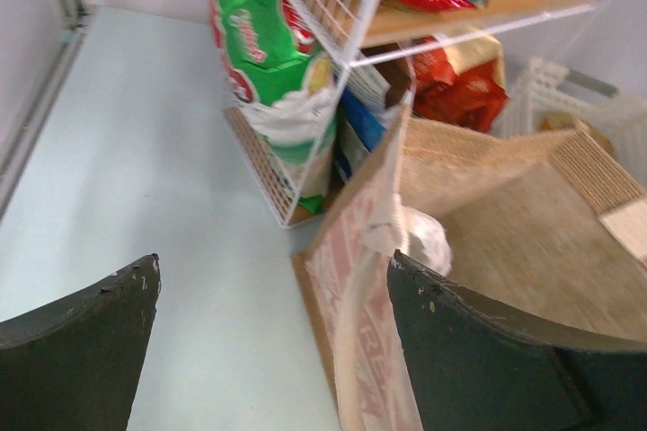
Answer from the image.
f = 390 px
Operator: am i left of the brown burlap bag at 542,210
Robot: Yes
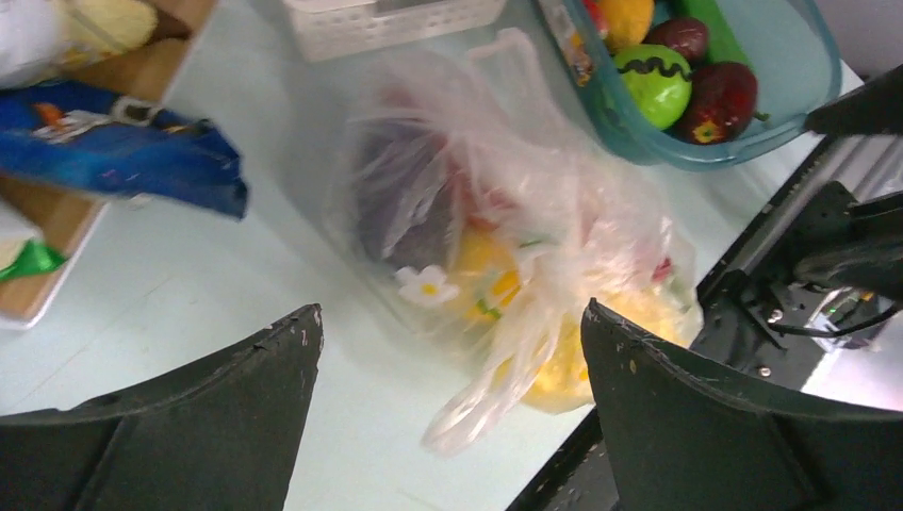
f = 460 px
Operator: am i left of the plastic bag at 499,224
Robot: Yes
